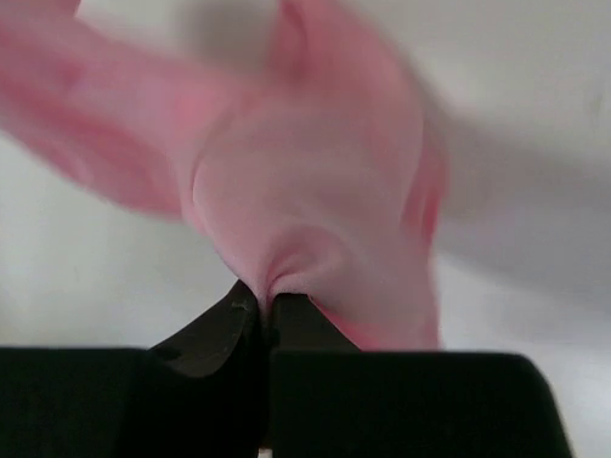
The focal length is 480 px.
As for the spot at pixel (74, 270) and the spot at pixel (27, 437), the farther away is the spot at pixel (74, 270).
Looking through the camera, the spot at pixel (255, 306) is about 104 mm away.
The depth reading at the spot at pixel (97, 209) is 544 mm.
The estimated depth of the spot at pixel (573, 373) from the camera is 344 mm.
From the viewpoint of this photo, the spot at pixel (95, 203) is 545 mm away.
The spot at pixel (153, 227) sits 507 mm from the camera.
